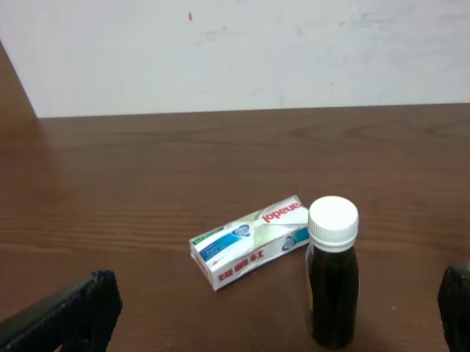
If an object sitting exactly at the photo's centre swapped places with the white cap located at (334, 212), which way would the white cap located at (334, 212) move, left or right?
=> Left
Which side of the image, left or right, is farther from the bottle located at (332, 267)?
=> Left
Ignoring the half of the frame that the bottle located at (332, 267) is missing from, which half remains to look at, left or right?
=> Right
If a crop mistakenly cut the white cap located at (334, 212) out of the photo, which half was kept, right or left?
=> Left
